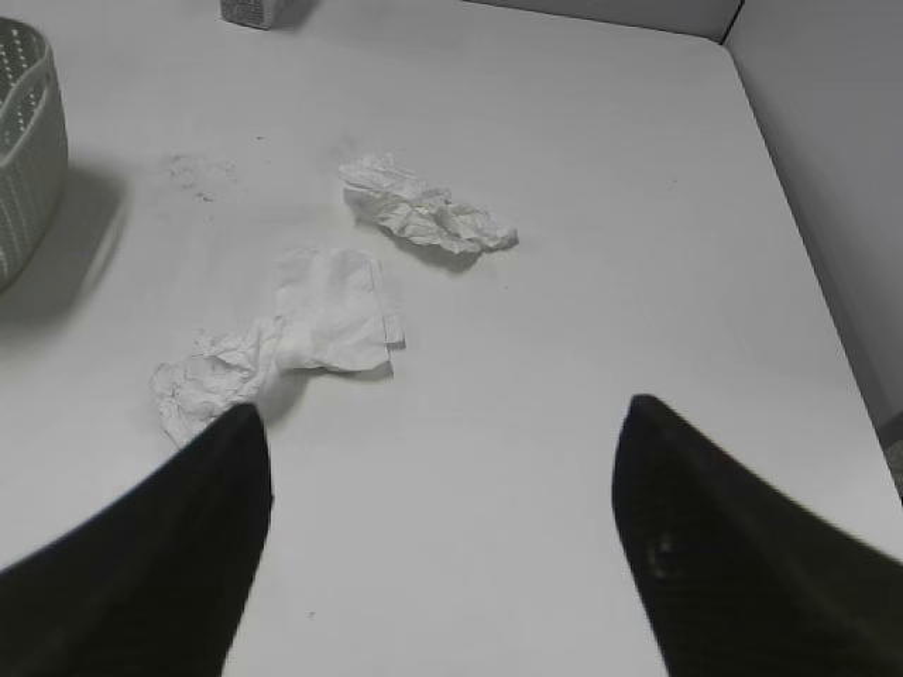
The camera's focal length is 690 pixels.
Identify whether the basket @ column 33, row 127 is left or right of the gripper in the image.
Left

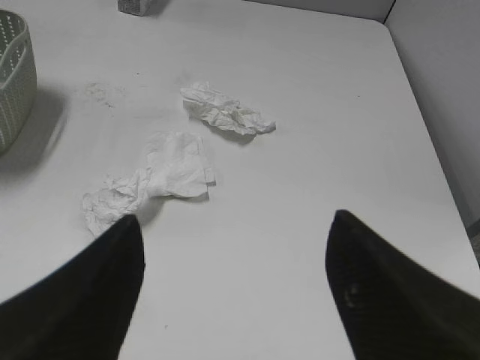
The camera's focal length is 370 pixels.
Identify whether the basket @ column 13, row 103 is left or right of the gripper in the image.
Left

